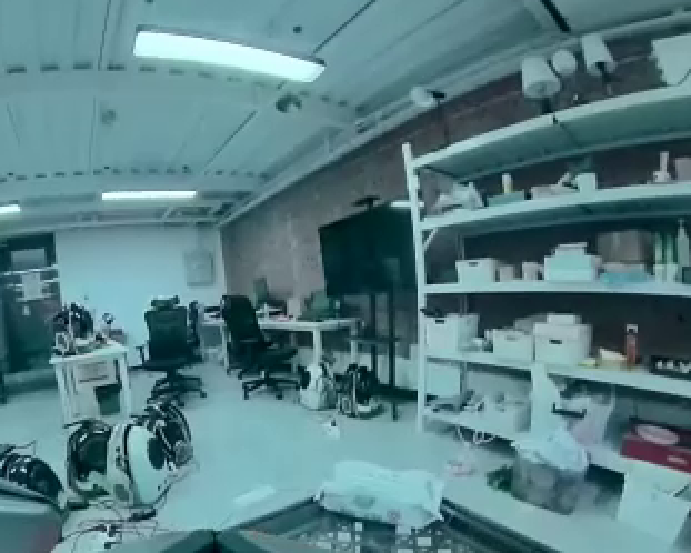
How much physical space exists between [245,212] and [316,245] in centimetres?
177.6

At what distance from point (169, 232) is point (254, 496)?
468.1 cm

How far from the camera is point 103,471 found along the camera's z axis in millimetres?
1216

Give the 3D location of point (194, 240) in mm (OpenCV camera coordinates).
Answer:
(-2400, -674, 5228)

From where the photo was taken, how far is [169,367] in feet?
9.903

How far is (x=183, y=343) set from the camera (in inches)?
131.65

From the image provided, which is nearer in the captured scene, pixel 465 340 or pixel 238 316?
pixel 465 340

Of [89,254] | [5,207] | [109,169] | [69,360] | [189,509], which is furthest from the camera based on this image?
[89,254]

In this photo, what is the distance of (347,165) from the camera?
3714mm

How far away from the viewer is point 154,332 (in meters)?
3.289

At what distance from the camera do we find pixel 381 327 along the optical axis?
3328 mm

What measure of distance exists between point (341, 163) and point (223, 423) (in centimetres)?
291.7

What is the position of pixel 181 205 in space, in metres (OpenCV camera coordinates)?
(-2.396, -1.193, 4.798)

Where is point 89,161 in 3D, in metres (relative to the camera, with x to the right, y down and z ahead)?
(-2.679, -1.493, 3.084)

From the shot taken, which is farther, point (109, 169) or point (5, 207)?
point (109, 169)

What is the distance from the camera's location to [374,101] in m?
3.423

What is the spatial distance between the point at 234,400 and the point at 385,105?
130.64 inches

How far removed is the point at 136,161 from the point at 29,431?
327.3cm

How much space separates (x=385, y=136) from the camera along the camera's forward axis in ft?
10.997

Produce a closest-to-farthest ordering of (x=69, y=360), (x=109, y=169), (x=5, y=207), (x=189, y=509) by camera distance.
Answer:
(x=189, y=509), (x=69, y=360), (x=5, y=207), (x=109, y=169)

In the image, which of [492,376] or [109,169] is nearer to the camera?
[492,376]

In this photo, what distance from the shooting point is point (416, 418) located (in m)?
2.573

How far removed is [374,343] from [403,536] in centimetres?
244.4
